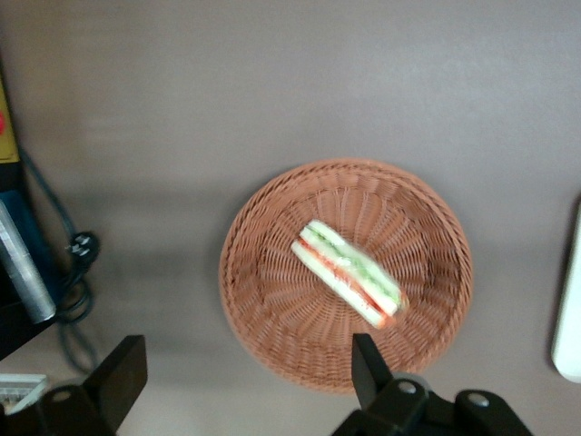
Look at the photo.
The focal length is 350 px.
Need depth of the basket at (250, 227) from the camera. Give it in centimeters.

41.1 centimeters.

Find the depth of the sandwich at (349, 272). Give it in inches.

14.7 inches.

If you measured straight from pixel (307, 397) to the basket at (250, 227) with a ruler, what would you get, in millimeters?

281 millimeters.

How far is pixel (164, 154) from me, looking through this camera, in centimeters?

44.2 centimeters.

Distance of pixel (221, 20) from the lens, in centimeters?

39.9 centimeters.

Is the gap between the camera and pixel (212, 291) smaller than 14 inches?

Nope.

